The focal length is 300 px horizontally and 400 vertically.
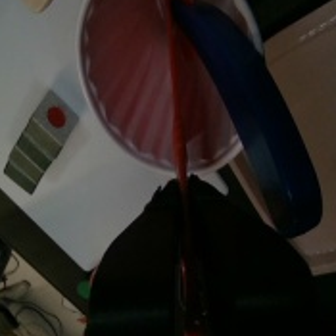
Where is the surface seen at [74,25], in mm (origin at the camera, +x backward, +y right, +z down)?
(-279, -89, -100)

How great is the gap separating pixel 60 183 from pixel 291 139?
0.342m

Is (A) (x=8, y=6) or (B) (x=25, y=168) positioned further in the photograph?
(B) (x=25, y=168)

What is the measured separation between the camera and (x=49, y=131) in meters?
0.304

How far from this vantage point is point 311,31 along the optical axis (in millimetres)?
232

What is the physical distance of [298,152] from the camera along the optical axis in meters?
0.118

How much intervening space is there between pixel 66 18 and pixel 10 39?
0.071 metres

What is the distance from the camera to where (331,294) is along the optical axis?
1.276ft

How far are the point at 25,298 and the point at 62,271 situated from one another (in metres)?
1.764

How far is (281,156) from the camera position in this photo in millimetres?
117

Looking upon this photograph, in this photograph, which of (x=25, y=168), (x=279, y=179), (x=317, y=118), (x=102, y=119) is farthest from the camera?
(x=25, y=168)

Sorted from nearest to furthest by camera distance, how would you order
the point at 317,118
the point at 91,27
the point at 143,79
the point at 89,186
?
the point at 91,27 < the point at 143,79 < the point at 317,118 < the point at 89,186

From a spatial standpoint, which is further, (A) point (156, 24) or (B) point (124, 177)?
(B) point (124, 177)

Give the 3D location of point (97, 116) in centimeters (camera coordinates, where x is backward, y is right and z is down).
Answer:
(-18.3, -4.4, -2.4)

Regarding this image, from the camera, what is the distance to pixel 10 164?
0.340 meters

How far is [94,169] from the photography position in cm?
37.2

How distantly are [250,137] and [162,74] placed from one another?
0.344 feet

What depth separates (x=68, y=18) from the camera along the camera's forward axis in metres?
0.277

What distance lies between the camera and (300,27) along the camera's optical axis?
0.761 feet

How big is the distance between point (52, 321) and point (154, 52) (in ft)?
7.298

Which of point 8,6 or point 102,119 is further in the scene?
point 8,6

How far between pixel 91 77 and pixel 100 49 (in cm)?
1.5

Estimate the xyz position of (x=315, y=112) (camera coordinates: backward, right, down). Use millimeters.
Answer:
(-267, 132, -37)
